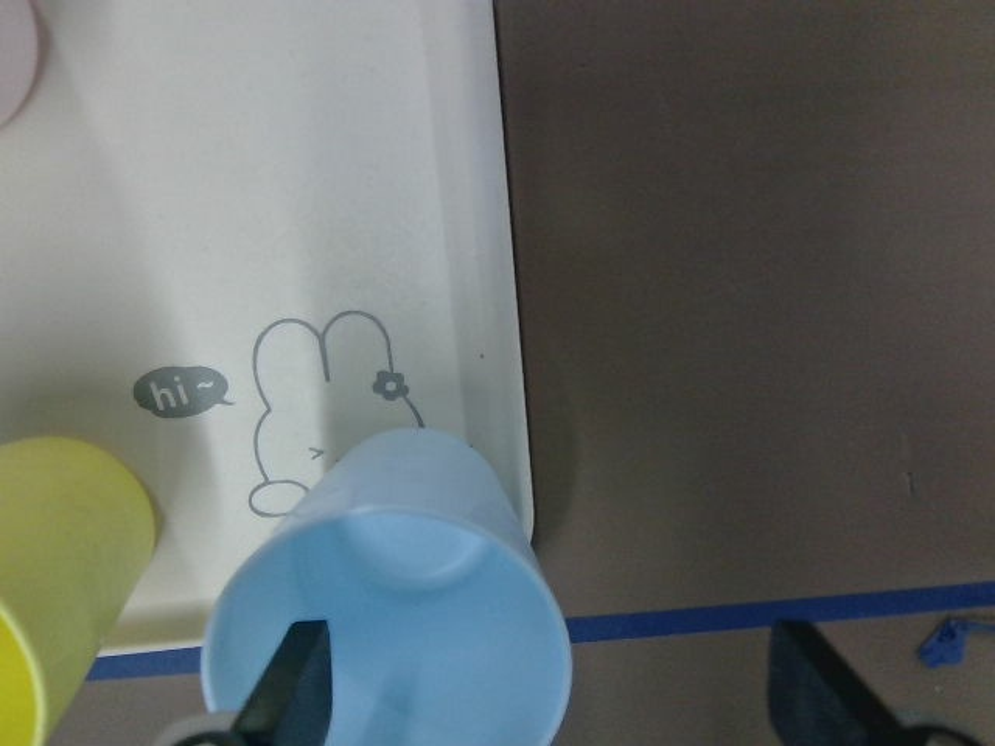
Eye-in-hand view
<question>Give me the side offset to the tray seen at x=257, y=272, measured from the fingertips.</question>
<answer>3.3 inches left</answer>
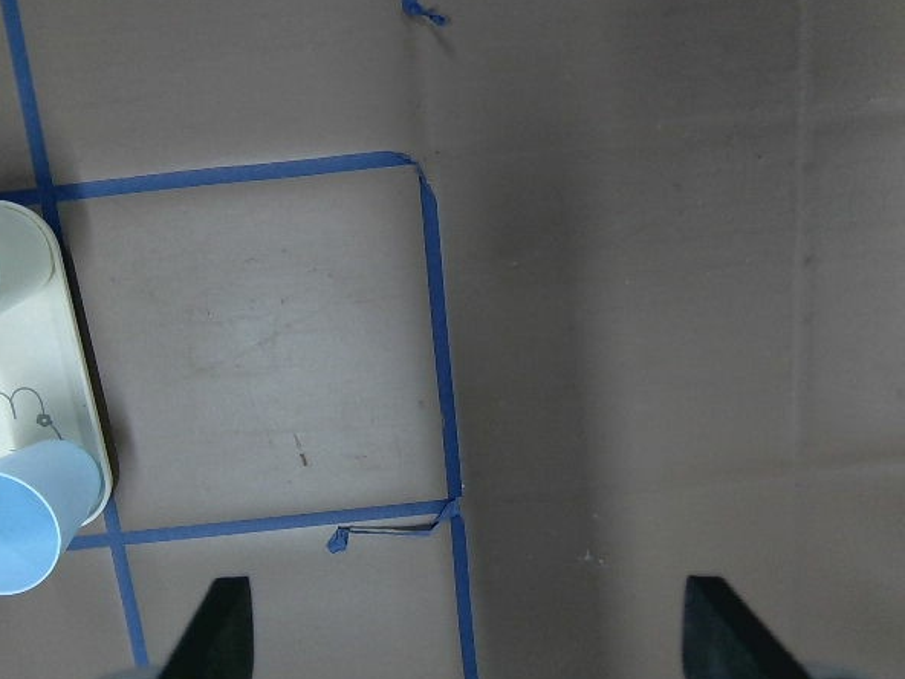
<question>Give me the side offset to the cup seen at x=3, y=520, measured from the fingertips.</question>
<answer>11.1 inches left</answer>
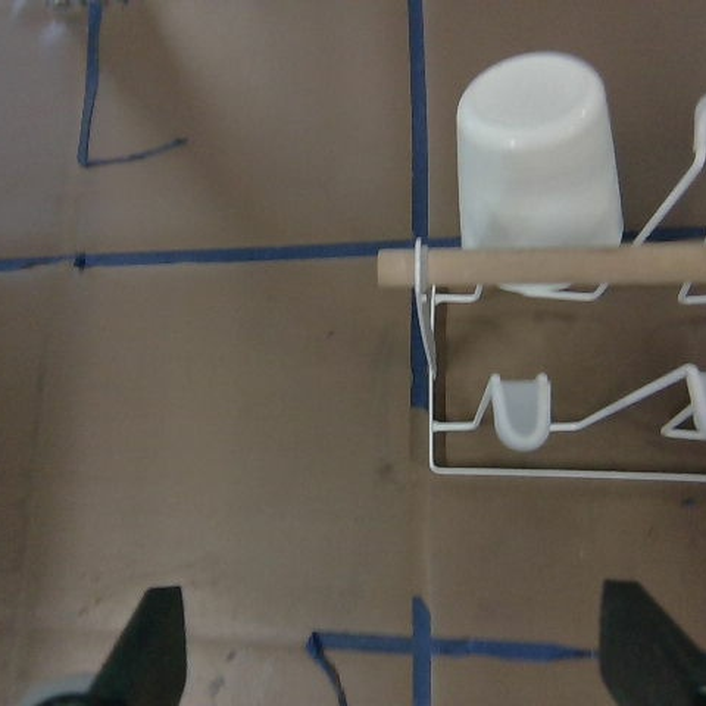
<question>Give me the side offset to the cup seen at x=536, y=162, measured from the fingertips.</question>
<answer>2.5 inches right</answer>
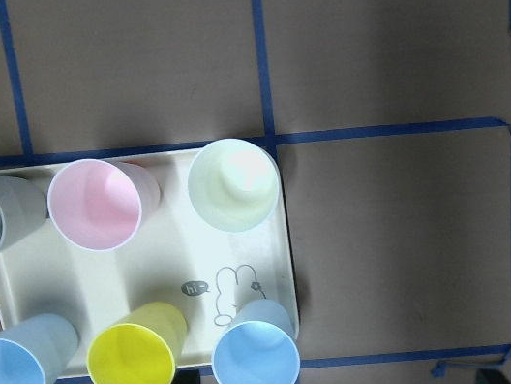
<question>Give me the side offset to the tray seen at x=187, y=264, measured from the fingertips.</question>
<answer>5.4 inches left</answer>
